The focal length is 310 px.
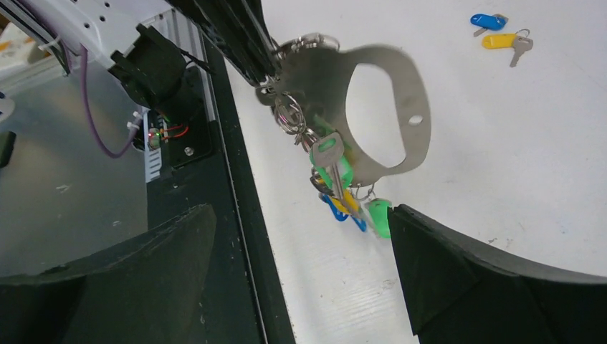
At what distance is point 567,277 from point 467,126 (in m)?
0.371

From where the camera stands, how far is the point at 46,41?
2.055 ft

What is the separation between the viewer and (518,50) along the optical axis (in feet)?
1.399

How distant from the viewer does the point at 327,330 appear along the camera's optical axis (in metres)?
0.327

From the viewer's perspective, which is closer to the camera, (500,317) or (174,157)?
(500,317)

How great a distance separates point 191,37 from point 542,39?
58.8 cm

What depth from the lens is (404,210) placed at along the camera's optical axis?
0.133 m

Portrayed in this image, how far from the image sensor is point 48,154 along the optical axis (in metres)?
0.553

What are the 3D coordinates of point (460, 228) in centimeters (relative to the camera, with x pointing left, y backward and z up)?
(-17.4, -34.1, -6.3)

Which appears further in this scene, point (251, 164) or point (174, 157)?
point (174, 157)

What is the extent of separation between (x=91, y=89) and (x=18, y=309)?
702 mm

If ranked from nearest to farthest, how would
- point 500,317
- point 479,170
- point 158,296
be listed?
point 500,317 < point 158,296 < point 479,170

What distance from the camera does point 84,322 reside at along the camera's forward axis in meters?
0.062

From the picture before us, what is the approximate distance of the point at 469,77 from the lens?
1.396 feet

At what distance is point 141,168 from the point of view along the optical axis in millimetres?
490

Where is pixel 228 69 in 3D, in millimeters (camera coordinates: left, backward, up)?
(131, -545, 181)

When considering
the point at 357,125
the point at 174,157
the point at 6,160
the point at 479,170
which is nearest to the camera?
the point at 479,170

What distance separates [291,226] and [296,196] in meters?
0.039

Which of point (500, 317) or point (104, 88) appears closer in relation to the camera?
point (500, 317)

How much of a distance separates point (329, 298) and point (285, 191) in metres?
0.144

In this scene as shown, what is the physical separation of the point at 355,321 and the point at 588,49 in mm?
456

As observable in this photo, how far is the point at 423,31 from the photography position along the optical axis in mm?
481

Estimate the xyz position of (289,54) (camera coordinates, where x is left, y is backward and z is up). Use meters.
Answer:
(0.007, -0.151, 0.057)
